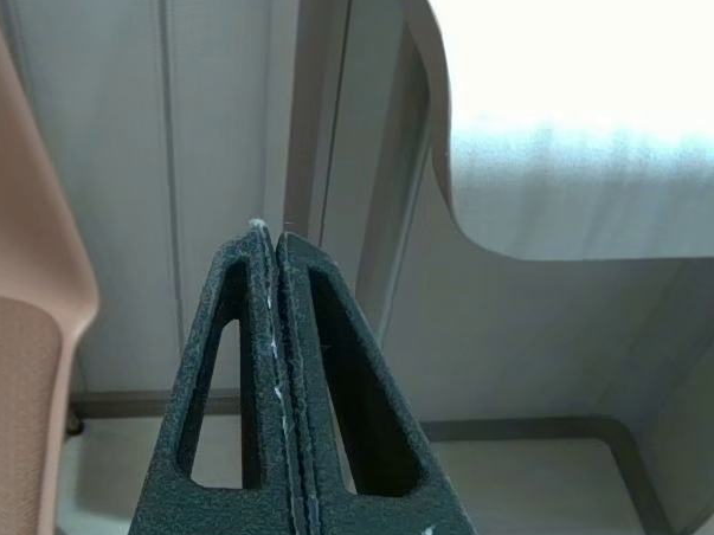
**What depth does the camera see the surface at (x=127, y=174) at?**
roughly 69.6 cm

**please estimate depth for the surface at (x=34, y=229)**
roughly 50.4 cm

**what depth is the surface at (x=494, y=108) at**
roughly 25.4 cm

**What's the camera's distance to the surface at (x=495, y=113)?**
roughly 25.4 cm

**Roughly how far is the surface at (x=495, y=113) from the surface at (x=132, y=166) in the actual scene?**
roughly 50.3 cm

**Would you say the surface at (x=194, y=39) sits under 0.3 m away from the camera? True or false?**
false

